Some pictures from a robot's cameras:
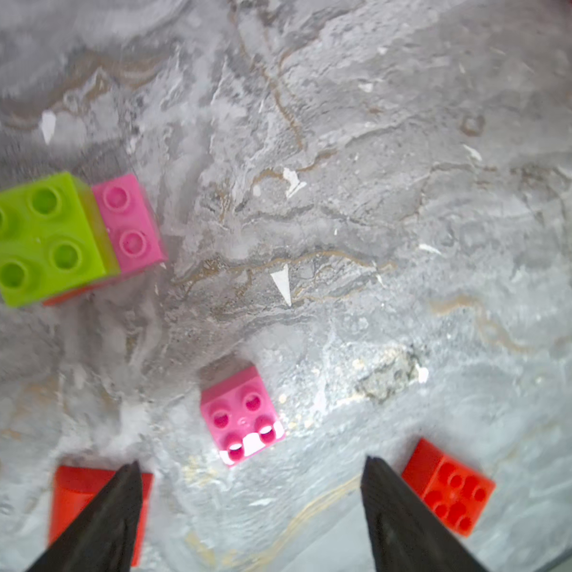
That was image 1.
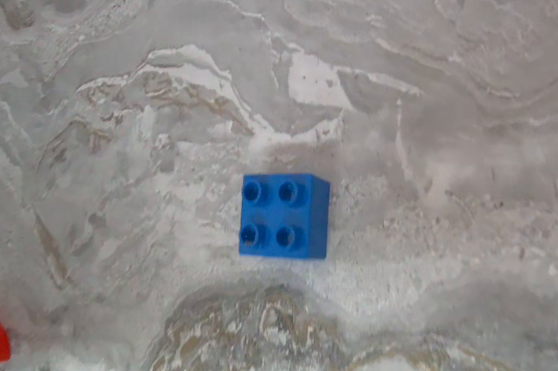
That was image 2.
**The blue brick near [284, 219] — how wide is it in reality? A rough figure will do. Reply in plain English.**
To fit around the blue brick near [284, 219], the fingers should spread 4 centimeters.

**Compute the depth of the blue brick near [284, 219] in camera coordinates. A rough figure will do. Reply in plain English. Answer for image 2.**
Seen from the camera, the blue brick near [284, 219] lies at a depth of 17 centimeters.

